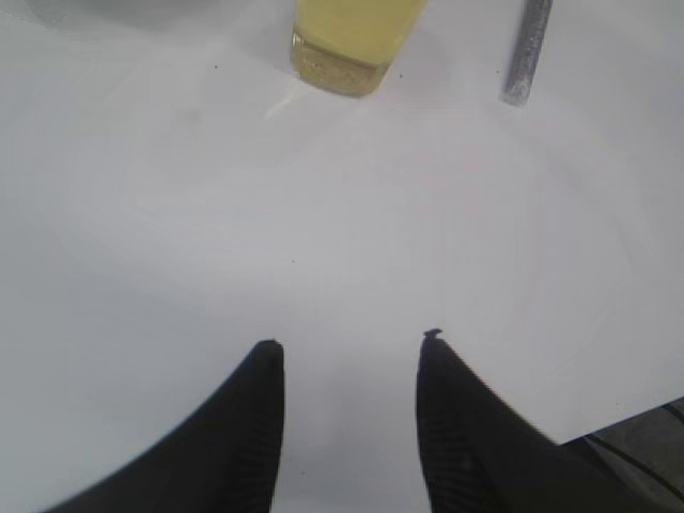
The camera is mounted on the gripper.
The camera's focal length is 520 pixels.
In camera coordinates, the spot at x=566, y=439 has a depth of 336 millimeters.
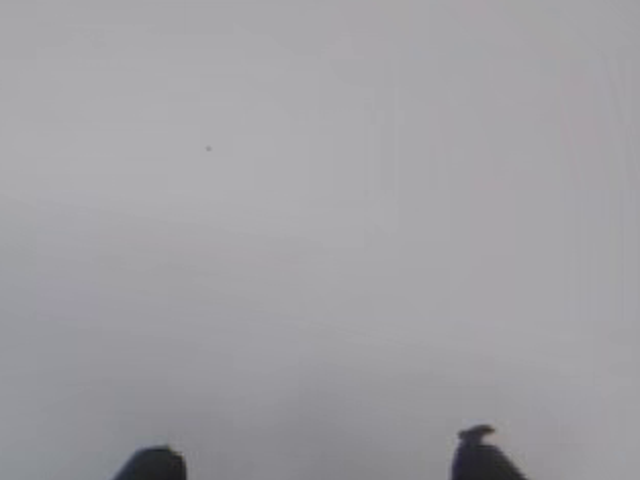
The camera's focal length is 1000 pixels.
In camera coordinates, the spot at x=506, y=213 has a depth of 322 millimeters.
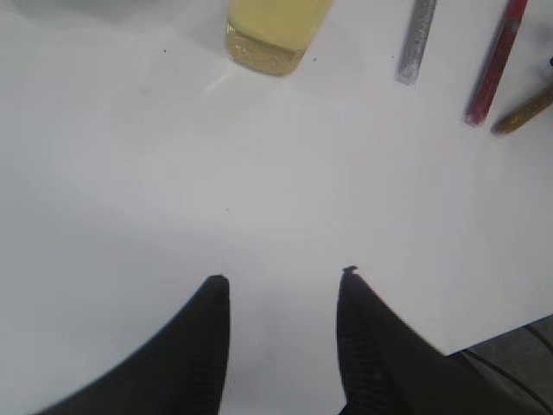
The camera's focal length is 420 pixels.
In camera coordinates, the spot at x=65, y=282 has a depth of 294 millimeters.
